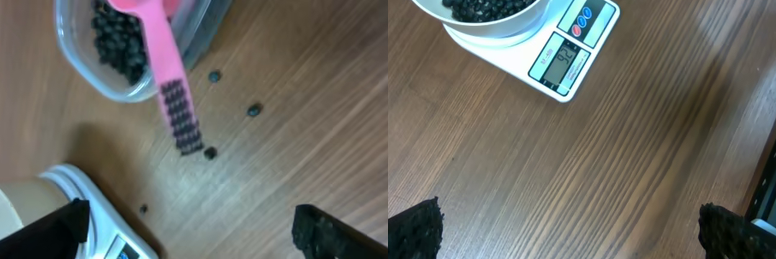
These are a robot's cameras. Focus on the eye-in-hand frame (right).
> How far ahead of your fingertips is the scale at pixel (572, 49), counting only the way the gripper faces? Report lengths in m. Tell me briefly.
0.282 meters more.
> left or right of the jaws: the bowl at pixel (478, 15)
Tell me briefly.
Pretty sure it's left.
> How far must I translate sideways so my jaws align with the scale at pixel (572, 49)? Report lengths in m. Tell me briefly.
0.006 meters left.
> The bowl at pixel (478, 15): how far in front of the fingers, along the direction the hand points? Report lengths in m. Tell me briefly.
Estimated 0.276 meters.
> Relative to the claw's center line in the wrist camera, how far up or down is the bowl at pixel (478, 15)? Report lengths in m. Tell me briefly.
Around 0.037 meters up, I think.
